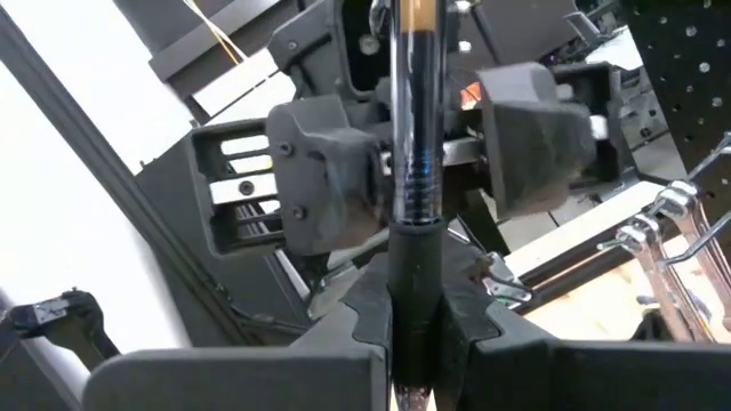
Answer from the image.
### Need the closer of the spot at (101, 35) and the shiny dark shaft at (414, 126) to the camera.
shiny dark shaft at (414, 126)

### I want to know how far the spot at (242, 202) is from the shiny dark shaft at (414, 126). I need it in centimeters. Leave out the unit.
11

### Looking from the camera, how much further away is the spot at (29, 21) than the spot at (242, 202)? I need it in centimeters. Leave out the unit.
237

### Between the spot at (645, 168) and the spot at (571, 301), what's closest to the camera?
spot at (571, 301)

### What is the distance between the camera and the spot at (95, 67)? I need it in centimeters. Leave out the unit.
278

### Check whether the distance from the camera to the spot at (197, 55) exceeds 500 cm. Return a boolean.
false

### From the spot at (95, 67), how far is the spot at (29, 21)? I need it in centimeters. Leave out the unit.
43

